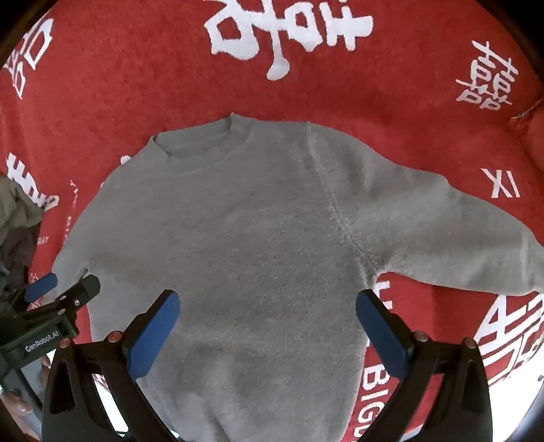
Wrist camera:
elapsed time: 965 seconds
[request] How far does the red blanket at 136,84 lie from the point of view of this shot in inches? Roughly is fine.
[reply] 8 inches.
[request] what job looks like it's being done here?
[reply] it looks like a piece of clothing is being laid out flat or folded.
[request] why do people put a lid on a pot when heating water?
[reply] the lid keeps heat in so the water boils faster.
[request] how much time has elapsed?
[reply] 965 seconds have elapsed.
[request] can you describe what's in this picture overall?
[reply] a grey long-sleeved top is spread out on a red cloth printed with white characters and letters. black gripper fingers with blue pads reach in from the bottom corners, and some dark fabric is bunched up at the left edge.
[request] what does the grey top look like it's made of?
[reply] it looks like a soft knit fabric.
